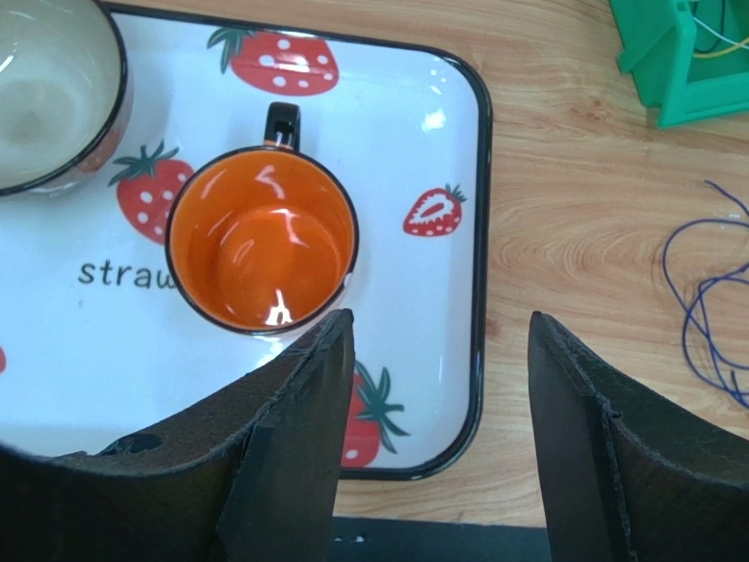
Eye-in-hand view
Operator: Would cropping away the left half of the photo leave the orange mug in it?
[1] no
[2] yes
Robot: [1]
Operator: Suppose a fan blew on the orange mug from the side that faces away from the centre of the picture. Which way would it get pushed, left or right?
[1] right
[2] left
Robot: [1]
